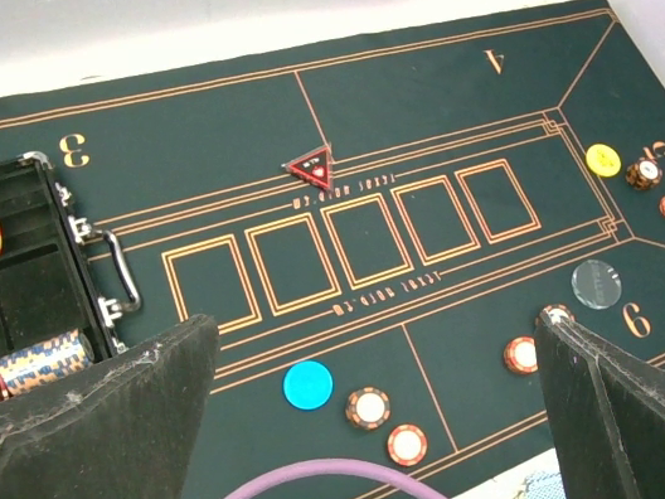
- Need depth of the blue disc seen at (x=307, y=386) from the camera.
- 23 inches
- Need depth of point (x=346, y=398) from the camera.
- 23 inches
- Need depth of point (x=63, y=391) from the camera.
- 4 inches
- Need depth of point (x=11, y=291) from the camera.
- 23 inches
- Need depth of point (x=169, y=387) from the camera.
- 5 inches
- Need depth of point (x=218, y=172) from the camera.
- 26 inches
